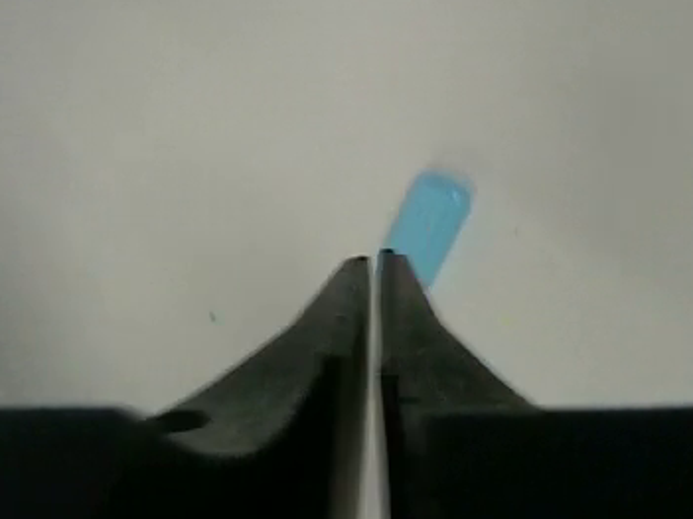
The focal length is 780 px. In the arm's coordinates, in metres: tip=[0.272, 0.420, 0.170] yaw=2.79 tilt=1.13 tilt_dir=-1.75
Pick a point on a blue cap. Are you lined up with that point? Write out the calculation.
Blue cap: at (427, 227)
Going straight down, the gripper lands at: (533, 311)
Offset right in the image: about -0.036 m
Offset up in the image: about 0.032 m
Image right, in the arm's axes = (cos(yaw), sin(yaw)) = (cos(2.79), sin(2.79)) = (-0.939, 0.344)
Image up, in the arm's axes = (-sin(yaw), cos(yaw)) = (-0.344, -0.939)
Move = offset right * image right + offset up * image up = -0.036 * (-0.939, 0.344) + 0.032 * (-0.344, -0.939) = (0.023, -0.042) m
Target = tip + move = (0.272, 0.420) + (0.023, -0.042) = (0.295, 0.378) m
Length of the move = sqrt(0.023^2 + (-0.042)^2) = 0.048 m
Lined up (within 0.02 m)? 0.048 >= 0.02, so no
